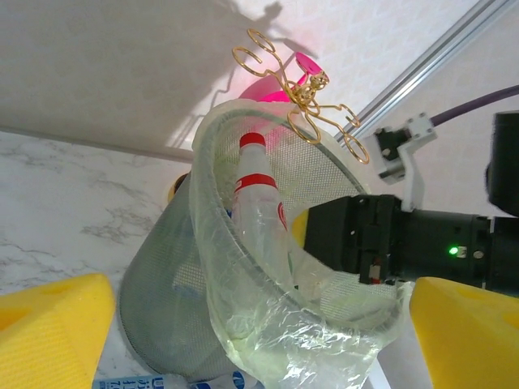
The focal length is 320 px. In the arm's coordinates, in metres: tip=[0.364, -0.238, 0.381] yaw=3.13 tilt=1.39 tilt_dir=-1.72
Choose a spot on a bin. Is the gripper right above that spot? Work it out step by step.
Bin: at (162, 275)
Spot straight below the gripper: below the image
Gap right in the image ≈ 0.035 m
Gap up in the image ≈ 0.128 m
Image right, in the arm's axes = (cos(yaw), sin(yaw)) = (cos(3.13), sin(3.13)) = (-1.000, 0.012)
Image up, in the arm's axes = (-sin(yaw), cos(yaw)) = (-0.012, -1.000)
Move = gap right × image right + gap up × image up = 0.035 × (-1.000, 0.012) + 0.128 × (-0.012, -1.000) = (-0.037, -0.128) m
New position = tip + move = (0.364, -0.238) + (-0.037, -0.128) = (0.327, -0.366) m
Length of the move = √((-0.037)² + (-0.128)²) = 0.133 m
Lined up (within 0.02 m)? 0.133 ≥ 0.02, so no
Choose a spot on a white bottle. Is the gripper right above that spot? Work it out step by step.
White bottle: at (255, 203)
Spot straight below the gripper: below the image
Gap right in the image ≈ 0.075 m
Gap up in the image ≈ 0.176 m
Image right, in the arm's axes = (cos(yaw), sin(yaw)) = (cos(3.13), sin(3.13)) = (-1.000, 0.012)
Image up, in the arm's axes = (-sin(yaw), cos(yaw)) = (-0.012, -1.000)
Move = gap right × image right + gap up × image up = 0.075 × (-1.000, 0.012) + 0.176 × (-0.012, -1.000) = (-0.077, -0.175) m
New position = tip + move = (0.364, -0.238) + (-0.077, -0.175) = (0.287, -0.413) m
Length of the move = √((-0.077)² + (-0.175)²) = 0.191 m
Lined up (within 0.02 m)? 0.191 ≥ 0.02, so no
